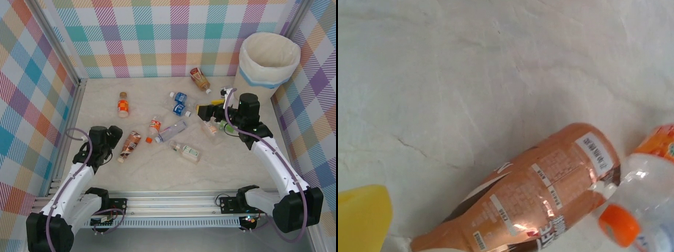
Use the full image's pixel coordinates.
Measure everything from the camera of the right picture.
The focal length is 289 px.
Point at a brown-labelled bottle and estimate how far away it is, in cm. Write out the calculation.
Location: (529, 196)
Opposite edges: (463, 250), (609, 142)
Size in the image = √((609 - 463)² + (250 - 142)²) = 182 px
Actual size ≈ 11.3 cm
Distance = focal length × actual size / size in the image = 289 × 11.3 / 182 = 17.9 cm
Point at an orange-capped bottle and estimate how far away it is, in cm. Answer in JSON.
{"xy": [653, 178], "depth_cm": 23.3}
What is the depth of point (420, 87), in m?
0.193
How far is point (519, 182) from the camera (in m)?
0.167
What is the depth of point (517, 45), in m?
0.235
